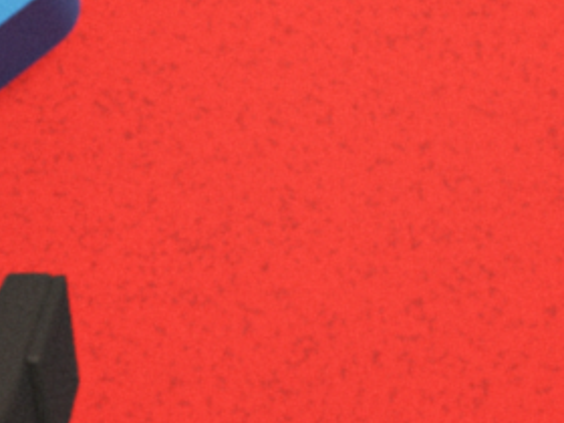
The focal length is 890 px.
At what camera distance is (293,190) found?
29.8 cm

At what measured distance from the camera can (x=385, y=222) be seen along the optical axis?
298 millimetres

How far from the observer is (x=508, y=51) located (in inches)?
12.25

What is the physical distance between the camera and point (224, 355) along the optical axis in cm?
28.7

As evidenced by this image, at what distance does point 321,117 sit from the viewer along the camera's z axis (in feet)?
0.993
